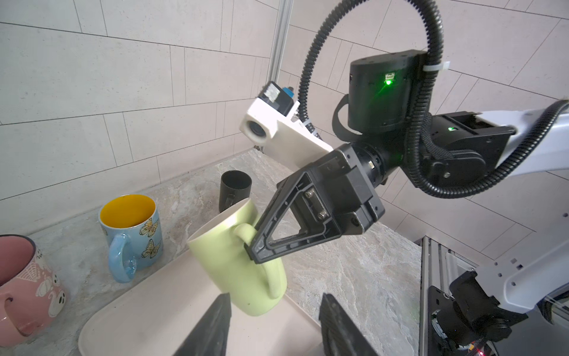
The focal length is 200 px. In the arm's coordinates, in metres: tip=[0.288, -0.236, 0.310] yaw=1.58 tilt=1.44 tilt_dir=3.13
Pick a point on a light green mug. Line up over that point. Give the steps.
Light green mug: at (253, 283)
Going straight down, the gripper lands: below the image
Gap right in the image ≈ -0.001 m
Gap up in the image ≈ 0.060 m
Image right, in the arm's axes = (cos(yaw), sin(yaw)) = (cos(1.58), sin(1.58)) = (-0.009, 1.000)
Image up, in the arm's axes = (-sin(yaw), cos(yaw)) = (-1.000, -0.009)
Move = gap right × image right + gap up × image up = -0.001 × (-0.009, 1.000) + 0.060 × (-1.000, -0.009) = (-0.060, -0.002) m
New position = tip + move = (0.288, -0.236) + (-0.060, -0.002) = (0.228, -0.238) m
Length of the move = √((-0.060)² + (-0.002)²) = 0.060 m
Lined up already (within 0.02 m)? 0.060 ≥ 0.02, so no
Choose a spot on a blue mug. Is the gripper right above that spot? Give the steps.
Blue mug: at (129, 219)
Going straight down, the gripper lands: below the image
Gap right in the image ≈ -0.241 m
Gap up in the image ≈ 0.244 m
Image right, in the arm's axes = (cos(yaw), sin(yaw)) = (cos(1.58), sin(1.58)) = (-0.009, 1.000)
Image up, in the arm's axes = (-sin(yaw), cos(yaw)) = (-1.000, -0.009)
Move = gap right × image right + gap up × image up = -0.241 × (-0.009, 1.000) + 0.244 × (-1.000, -0.009) = (-0.242, -0.243) m
New position = tip + move = (0.288, -0.236) + (-0.242, -0.243) = (0.046, -0.479) m
Length of the move = √((-0.242)² + (-0.243)²) = 0.343 m
Lined up (within 0.02 m)? 0.343 ≥ 0.02, so no
